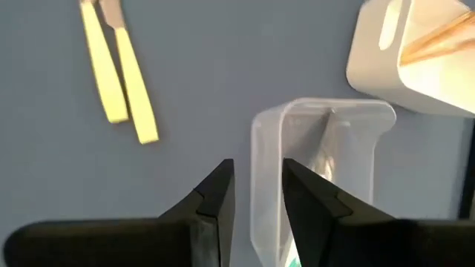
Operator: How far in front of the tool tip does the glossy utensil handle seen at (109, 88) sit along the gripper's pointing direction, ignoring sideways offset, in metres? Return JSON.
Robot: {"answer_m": 0.129}
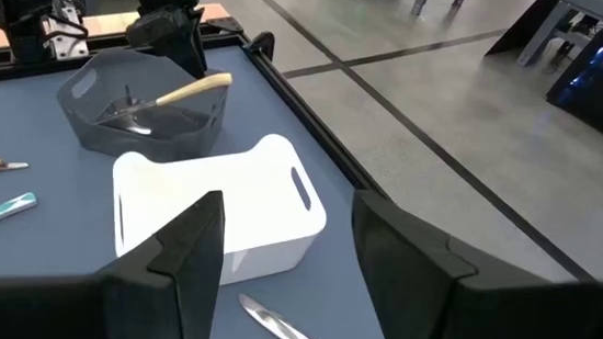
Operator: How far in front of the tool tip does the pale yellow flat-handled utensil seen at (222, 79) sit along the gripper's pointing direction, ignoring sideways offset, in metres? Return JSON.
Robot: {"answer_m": 0.384}
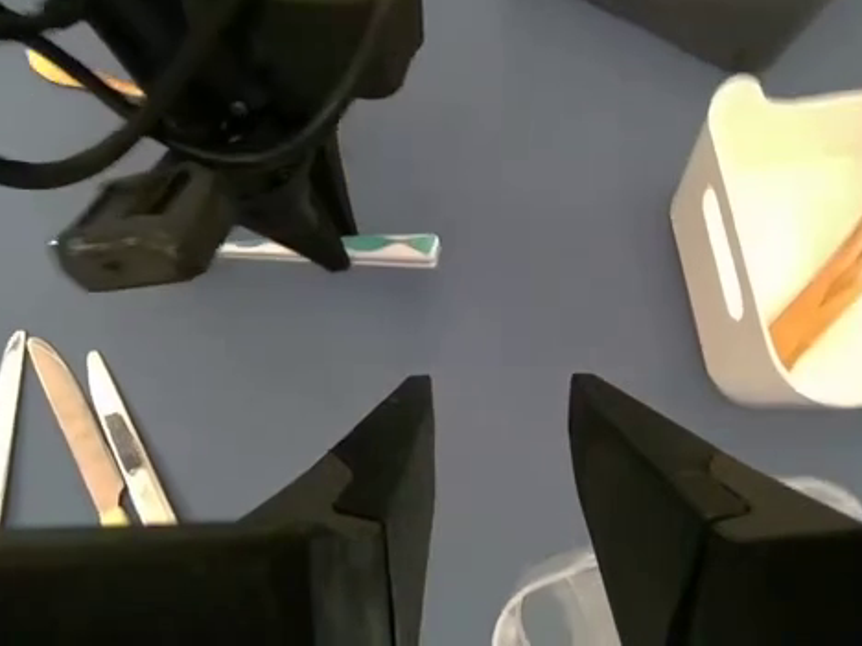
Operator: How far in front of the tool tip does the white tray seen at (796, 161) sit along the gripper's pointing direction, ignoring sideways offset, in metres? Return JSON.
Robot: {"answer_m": 0.220}
